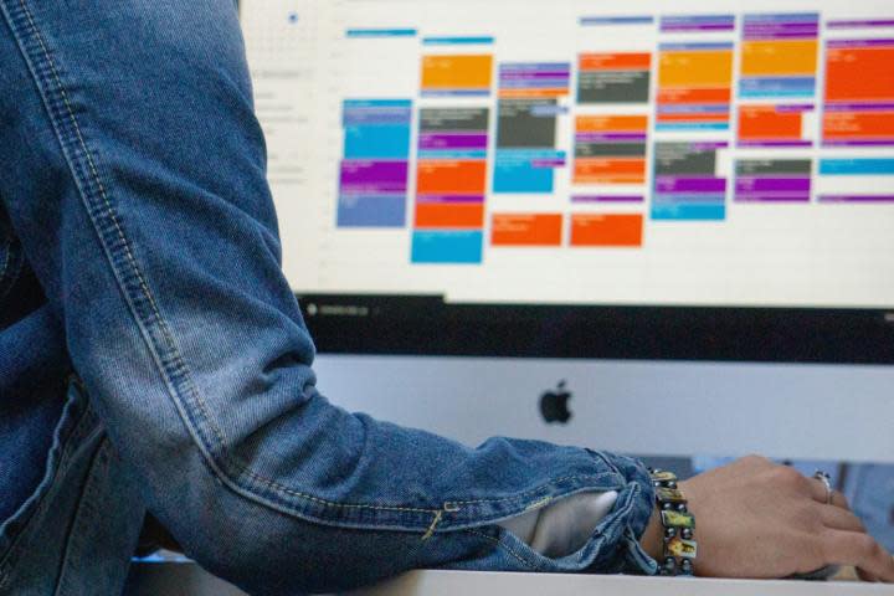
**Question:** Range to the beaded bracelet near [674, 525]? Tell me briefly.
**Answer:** 1023 millimeters from the camera.

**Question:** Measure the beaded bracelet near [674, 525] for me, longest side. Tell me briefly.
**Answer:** It comes to about 62 millimeters.

